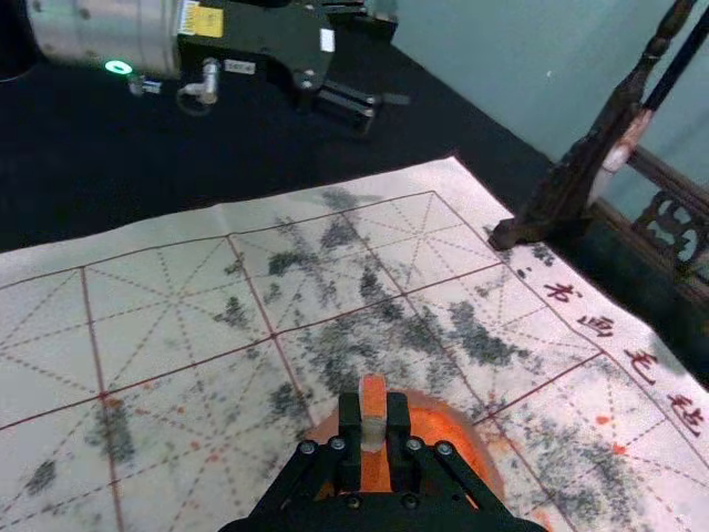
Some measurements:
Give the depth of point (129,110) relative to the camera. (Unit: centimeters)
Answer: 43.9 centimeters
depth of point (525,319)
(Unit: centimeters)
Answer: 31.3 centimeters
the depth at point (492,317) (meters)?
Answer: 0.311 meters
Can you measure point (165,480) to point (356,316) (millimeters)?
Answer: 145 millimeters
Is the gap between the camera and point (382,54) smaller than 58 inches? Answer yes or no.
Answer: yes
